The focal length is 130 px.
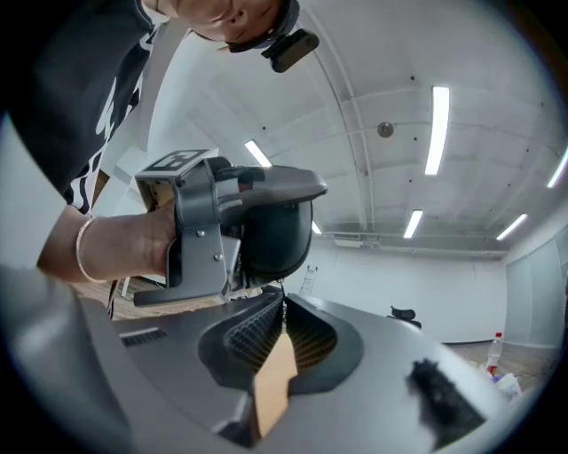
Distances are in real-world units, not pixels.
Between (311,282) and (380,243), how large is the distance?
2769 mm

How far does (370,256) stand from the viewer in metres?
4.09

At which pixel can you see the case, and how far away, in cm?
(275, 235), 12.8 cm

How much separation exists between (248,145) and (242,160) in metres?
1.15

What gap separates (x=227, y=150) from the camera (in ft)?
9.14

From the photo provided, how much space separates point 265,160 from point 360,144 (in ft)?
5.71

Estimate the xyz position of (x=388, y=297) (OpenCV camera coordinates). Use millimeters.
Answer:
(3135, 2130, 3240)

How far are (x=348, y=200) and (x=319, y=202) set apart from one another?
83.4 centimetres

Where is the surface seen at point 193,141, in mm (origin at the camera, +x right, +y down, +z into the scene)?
(-2090, -1974, 2372)

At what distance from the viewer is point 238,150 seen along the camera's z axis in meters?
2.75

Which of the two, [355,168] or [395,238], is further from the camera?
[395,238]

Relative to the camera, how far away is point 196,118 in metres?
2.07

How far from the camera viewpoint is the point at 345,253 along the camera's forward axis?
182.51 inches

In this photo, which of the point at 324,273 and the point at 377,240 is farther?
the point at 324,273

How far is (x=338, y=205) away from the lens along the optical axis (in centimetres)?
365.3

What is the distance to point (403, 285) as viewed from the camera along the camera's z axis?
311.6cm

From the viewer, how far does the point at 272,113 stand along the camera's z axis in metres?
1.90

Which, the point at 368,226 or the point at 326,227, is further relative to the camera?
the point at 326,227
